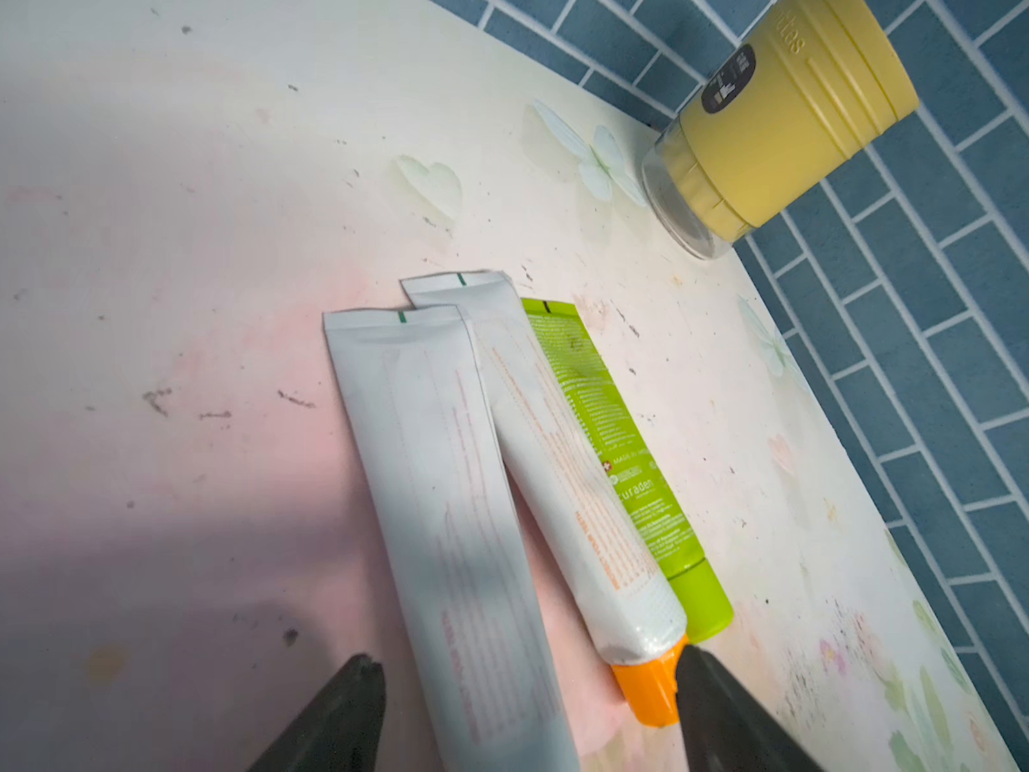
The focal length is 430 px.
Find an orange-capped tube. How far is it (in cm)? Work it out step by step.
Pixel: (566, 480)
Opposite edges: (529, 507), (604, 467)
Size in the image = √((604 − 529)² + (507 − 467)²) = 85 px
Actual size ≈ 3.3 cm
Depth = focal length × actual size / size in the image = 430 × 3.3 / 85 = 16.7 cm
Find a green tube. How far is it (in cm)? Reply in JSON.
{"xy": [608, 435], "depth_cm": 18.6}
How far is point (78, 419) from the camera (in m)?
0.097
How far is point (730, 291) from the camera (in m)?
0.417
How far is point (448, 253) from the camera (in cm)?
19.6
